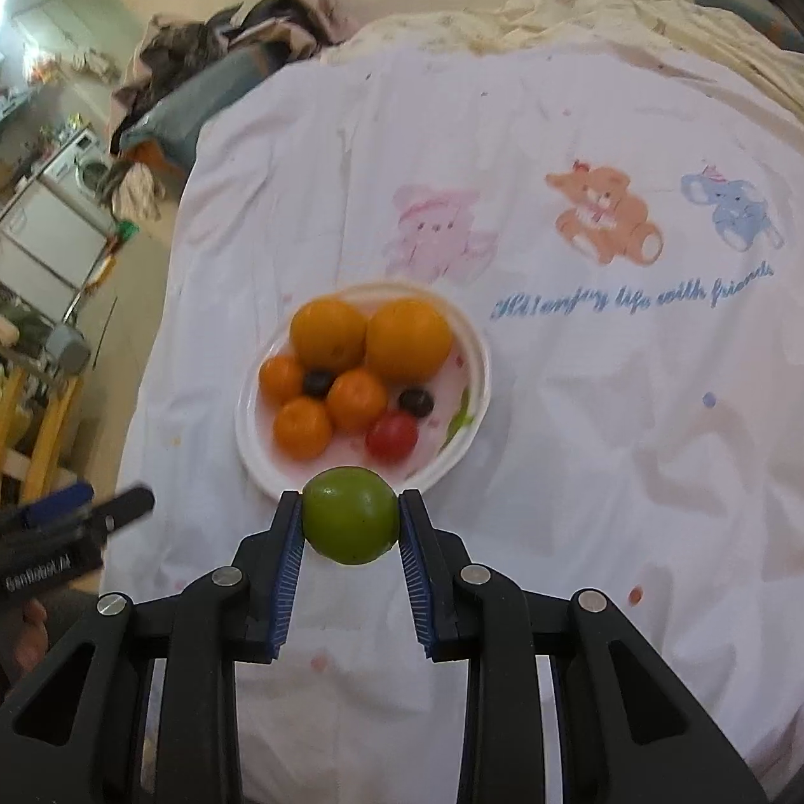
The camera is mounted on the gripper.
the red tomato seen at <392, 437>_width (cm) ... 3.9
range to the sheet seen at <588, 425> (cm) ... 21.5
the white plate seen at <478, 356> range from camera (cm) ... 26.1
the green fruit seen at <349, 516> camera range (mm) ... 110
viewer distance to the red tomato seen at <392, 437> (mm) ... 255
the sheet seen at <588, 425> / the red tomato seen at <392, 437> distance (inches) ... 5.1
